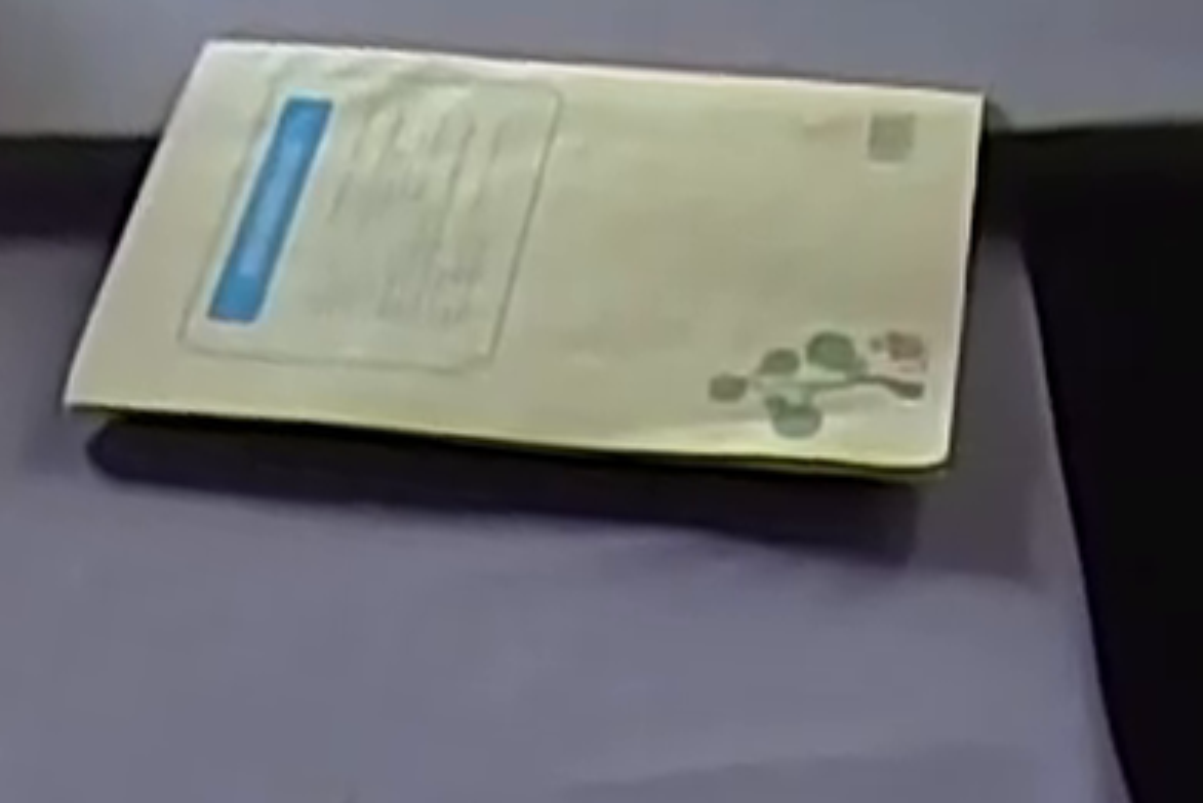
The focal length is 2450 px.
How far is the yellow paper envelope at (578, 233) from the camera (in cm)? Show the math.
Opposite edges: (125, 222), (967, 285)
Physical size ≈ 20.7 cm
Size in pixels = √((967 − 125)² + (285 − 222)²) = 844 px
Depth = focal length × physical size ÷ size in pixels = 2450 × 20.7 ÷ 844 = 60.1 cm
